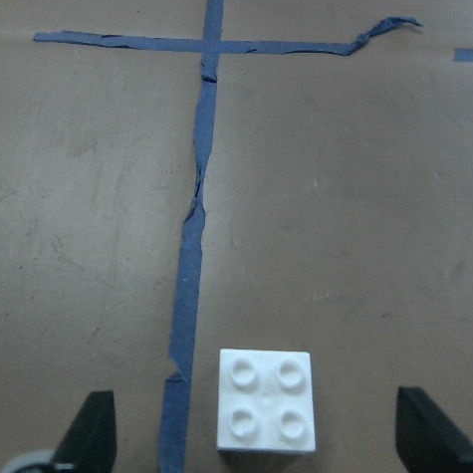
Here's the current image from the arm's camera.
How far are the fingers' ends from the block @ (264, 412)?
0.9 cm.
